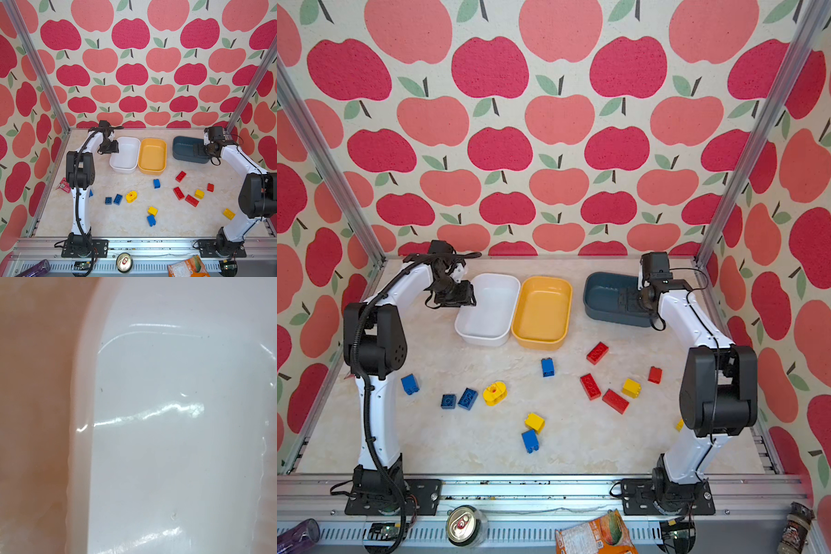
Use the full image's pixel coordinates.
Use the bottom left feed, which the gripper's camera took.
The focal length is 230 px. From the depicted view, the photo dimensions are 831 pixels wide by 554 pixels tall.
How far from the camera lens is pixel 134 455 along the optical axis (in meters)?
0.138

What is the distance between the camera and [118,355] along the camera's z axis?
12.5 centimetres

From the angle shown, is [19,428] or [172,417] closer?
[19,428]

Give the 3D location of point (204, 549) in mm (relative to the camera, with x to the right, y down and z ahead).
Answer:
(44, 88, 171)

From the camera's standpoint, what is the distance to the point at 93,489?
12.9cm

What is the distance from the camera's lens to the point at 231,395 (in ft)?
0.525

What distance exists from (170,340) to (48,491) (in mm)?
103

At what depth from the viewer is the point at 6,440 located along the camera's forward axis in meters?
0.109

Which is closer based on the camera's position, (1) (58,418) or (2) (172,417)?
(1) (58,418)

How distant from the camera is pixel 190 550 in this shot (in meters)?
0.166

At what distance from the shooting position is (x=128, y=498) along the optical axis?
0.140 meters

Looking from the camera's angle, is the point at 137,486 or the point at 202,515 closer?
the point at 137,486

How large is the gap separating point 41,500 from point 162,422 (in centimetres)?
8.2

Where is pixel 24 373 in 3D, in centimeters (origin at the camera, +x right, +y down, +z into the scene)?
(-5.8, -2.0, 11.1)

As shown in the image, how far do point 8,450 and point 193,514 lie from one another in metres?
0.125

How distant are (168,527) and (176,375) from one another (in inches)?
3.56

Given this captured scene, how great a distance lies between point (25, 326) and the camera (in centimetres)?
11.0

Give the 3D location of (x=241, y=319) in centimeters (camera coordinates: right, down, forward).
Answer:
(5.4, -4.8, 15.1)

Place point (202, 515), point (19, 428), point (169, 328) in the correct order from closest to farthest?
point (19, 428)
point (169, 328)
point (202, 515)

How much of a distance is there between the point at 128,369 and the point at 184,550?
0.121m

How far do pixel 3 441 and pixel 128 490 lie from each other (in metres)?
0.076

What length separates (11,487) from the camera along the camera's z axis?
0.112 meters

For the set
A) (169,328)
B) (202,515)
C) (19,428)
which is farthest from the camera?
(202,515)
